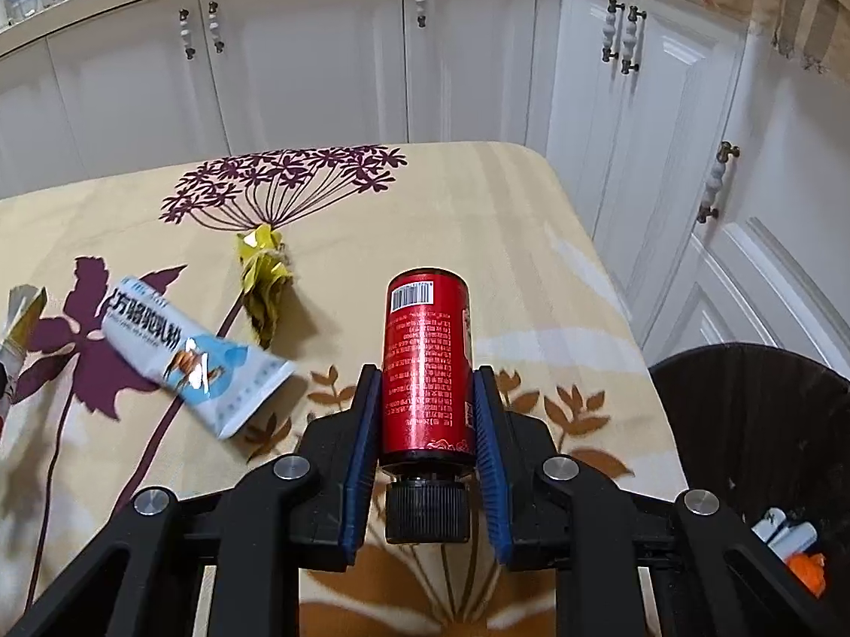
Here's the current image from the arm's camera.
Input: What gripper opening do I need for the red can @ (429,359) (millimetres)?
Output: 21 millimetres.
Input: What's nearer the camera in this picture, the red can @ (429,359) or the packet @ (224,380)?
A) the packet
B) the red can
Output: B
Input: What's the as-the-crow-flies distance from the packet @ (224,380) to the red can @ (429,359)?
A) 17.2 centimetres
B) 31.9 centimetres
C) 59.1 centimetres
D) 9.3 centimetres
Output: D
